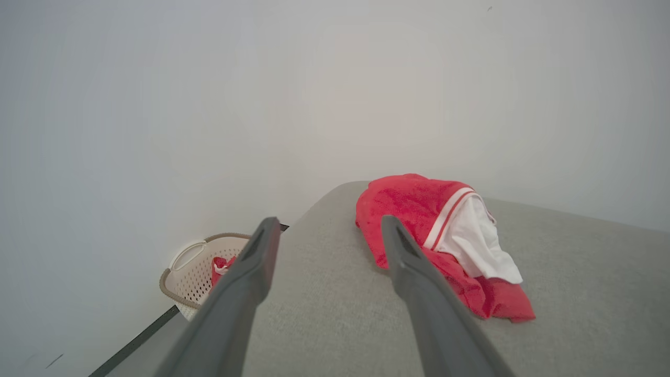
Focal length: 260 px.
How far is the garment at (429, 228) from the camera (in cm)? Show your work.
Physical size: about 20.6 cm
Edges: (361, 194), (521, 274)
Apparent size = sqrt((521 - 361)^2 + (274 - 194)^2) = 179 px
Depth = focal length * physical size / apparent size = 260 * 20.6 / 179 = 29.9 cm
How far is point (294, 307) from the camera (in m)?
0.284
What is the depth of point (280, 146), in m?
0.839
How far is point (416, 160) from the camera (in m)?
0.681
